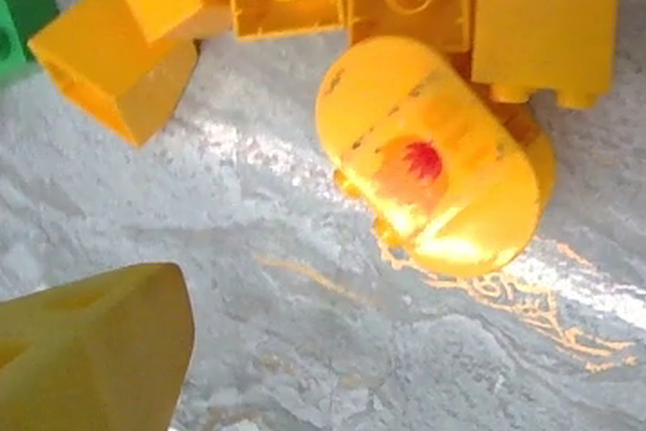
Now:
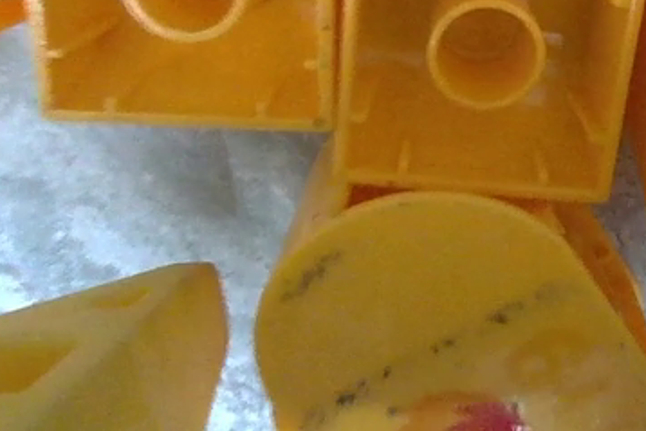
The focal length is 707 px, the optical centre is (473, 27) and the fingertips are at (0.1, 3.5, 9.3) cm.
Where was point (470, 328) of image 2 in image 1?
[403, 100]
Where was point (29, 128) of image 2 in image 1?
[236, 82]
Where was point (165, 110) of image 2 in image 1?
[281, 30]
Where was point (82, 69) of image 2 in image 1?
[250, 21]
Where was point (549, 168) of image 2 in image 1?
[442, 38]
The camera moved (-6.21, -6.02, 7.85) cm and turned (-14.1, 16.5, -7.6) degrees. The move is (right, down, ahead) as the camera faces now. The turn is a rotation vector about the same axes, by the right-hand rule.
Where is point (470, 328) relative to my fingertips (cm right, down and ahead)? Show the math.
Same point in image 1: (403, 100)
Lens distortion: small
Without the rotation = (403, 100) rotated by (14.1, -16.5, 7.6) degrees = (185, -102)
Parallax in y = -102 − 328 = -430 px
Pixels from centre = -102 − 27 = -129 px
Depth = (focal length × move down − pixels from centre × move ahead) ÷ parallax = (707 × (-6.02) − (-129) × 7.85) ÷ (-430) = (-4256.14 − (-1012.65)) ÷ (-430) = -3243.49 ÷ (-430) = 7.5 cm
Right of the camera = (x − centre x) × depth ÷ focal length = (470 − 473) × 7.5 ÷ 707 = 0.0 cm
Down from the camera = (y − centre y) × depth ÷ focal length = (328 − 27) × 7.5 ÷ 707 = 3.2 cm
From the fingertips = (right, down, depth) − fingertips = (0.0, 3.2, 7.5) − (0.1, 3.5, 9.3) = (-0.1, -0.3, -1.8) cm
Would closing now pinch that exact spot? maybe
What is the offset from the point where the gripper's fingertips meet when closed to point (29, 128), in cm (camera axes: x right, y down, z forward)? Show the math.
Same point in image 1: (236, 82)
Lens distortion: small
Without the rotation = (236, 82) rotated by (14.1, -16.5, 7.6) degrees = (-24, -153)
Parallax in y = -153 − 128 = -281 px
Pixels from centre = -153 − 27 = -180 px
Depth = (focal length × move down − pixels from centre × move ahead) ÷ parallax = (707 × (-6.02) − (-180) × 7.85) ÷ (-281) = (-4256.14 − (-1413)) ÷ (-281) = -2843.14 ÷ (-281) = 10.1 cm
Right of the camera = (x − centre x) × depth ÷ focal length = (29 − 473) × 10.1 ÷ 707 = -6.3 cm
Down from the camera = (y − centre y) × depth ÷ focal length = (128 − 27) × 10.1 ÷ 707 = 1.4 cm
From the fingertips = (right, down, depth) − fingertips = (-6.3, 1.4, 10.1) − (0.1, 3.5, 9.3) = (-6.4, -2.1, 0.8) cm
Would closing now pinch that exact spot? no
